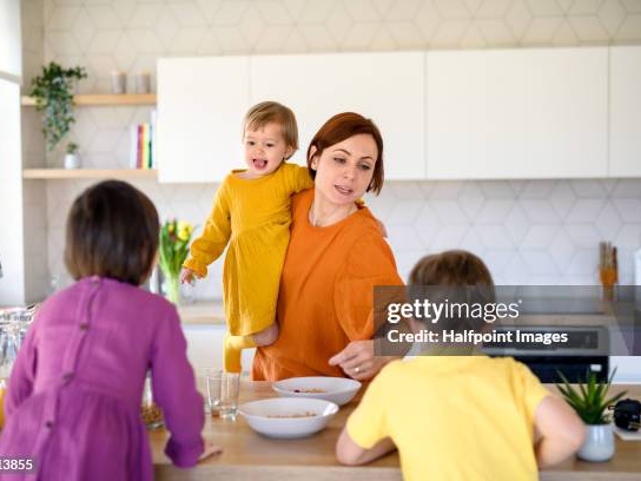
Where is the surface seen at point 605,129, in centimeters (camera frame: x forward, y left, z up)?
(371, -131, 51)

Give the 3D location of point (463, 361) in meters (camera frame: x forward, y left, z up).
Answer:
(1.50, -0.27, -0.23)

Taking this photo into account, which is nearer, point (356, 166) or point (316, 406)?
point (316, 406)

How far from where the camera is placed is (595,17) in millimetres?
4080

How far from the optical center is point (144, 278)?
1530 millimetres

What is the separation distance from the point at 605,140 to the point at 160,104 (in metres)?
2.11

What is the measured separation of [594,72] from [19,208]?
292cm

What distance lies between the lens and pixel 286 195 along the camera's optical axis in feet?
8.10

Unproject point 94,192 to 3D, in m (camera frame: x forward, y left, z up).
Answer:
(1.49, 0.42, 0.09)

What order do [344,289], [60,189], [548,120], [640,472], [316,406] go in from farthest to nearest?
[60,189] → [548,120] → [344,289] → [316,406] → [640,472]

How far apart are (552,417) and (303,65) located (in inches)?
105

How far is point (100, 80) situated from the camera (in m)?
4.31

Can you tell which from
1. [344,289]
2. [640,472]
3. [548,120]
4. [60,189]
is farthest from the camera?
[60,189]

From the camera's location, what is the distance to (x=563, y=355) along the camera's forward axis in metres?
3.66

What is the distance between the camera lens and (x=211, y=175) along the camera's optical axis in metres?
3.87

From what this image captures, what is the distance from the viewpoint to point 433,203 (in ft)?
13.9

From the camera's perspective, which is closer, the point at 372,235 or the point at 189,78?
the point at 372,235

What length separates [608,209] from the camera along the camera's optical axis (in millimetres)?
4151

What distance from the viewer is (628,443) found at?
68.1 inches

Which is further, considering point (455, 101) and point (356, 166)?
point (455, 101)

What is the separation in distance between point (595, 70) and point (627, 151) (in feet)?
1.32

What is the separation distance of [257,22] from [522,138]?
1511 mm

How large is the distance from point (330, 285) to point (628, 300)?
7.49 ft
